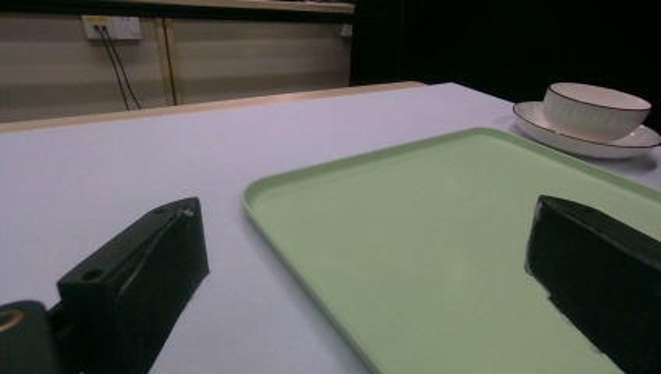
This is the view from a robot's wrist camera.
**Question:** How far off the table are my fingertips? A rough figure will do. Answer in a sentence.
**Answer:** The fingertips are 10 centimeters off the table.

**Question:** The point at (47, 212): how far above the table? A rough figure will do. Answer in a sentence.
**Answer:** The point at (47, 212) is 0 centimeters above the table.

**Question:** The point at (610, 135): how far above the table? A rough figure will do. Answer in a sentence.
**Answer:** Measured up from the table, the point at (610, 135) is at 3 centimeters.

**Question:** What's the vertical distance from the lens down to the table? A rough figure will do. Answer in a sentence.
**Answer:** The lens's height over the table is 17 centimeters.

